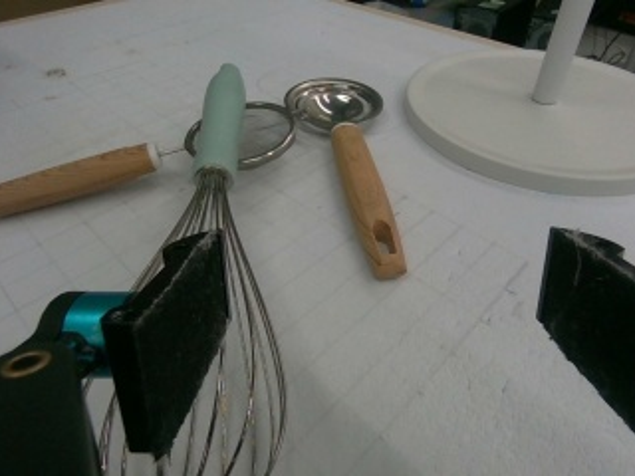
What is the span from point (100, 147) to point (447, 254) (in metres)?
0.24

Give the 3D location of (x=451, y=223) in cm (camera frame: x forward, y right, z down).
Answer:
(23.1, 7.3, -0.8)

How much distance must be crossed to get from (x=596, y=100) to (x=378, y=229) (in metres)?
0.22

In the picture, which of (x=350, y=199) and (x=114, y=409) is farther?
(x=350, y=199)

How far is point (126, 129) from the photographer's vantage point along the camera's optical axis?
32.2 cm

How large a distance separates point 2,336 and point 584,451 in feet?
0.77

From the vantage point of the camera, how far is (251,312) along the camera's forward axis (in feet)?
0.61

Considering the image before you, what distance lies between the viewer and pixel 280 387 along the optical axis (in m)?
0.17

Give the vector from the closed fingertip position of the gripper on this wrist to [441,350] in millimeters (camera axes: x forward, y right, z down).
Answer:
(63, 36, 38)

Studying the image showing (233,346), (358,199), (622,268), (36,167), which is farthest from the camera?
(36,167)

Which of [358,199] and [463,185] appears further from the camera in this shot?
[463,185]

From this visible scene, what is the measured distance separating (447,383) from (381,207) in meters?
0.09

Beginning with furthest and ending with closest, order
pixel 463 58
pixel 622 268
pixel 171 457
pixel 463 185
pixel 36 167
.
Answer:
pixel 463 58, pixel 36 167, pixel 463 185, pixel 171 457, pixel 622 268

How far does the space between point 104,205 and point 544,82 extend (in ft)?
1.00

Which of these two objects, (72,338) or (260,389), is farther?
(260,389)

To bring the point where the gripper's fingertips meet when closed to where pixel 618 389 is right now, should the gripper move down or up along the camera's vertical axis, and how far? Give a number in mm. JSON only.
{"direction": "down", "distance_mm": 19}

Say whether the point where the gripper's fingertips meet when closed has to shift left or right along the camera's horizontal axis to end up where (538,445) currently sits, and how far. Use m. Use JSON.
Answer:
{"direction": "right", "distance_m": 0.062}

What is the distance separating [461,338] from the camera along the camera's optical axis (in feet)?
0.59

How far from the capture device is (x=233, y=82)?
0.27 metres

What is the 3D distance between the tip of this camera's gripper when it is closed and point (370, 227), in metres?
0.10

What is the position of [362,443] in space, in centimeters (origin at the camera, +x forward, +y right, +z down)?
(15.1, 1.6, 7.2)

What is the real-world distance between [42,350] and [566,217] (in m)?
0.24

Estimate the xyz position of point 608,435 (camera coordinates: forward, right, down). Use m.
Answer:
(0.146, 0.103, 0.070)

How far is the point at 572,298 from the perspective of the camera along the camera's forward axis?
8.5 cm

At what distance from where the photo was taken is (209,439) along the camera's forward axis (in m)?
0.15

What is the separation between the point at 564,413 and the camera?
6.01 inches

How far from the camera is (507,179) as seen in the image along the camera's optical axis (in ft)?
0.84
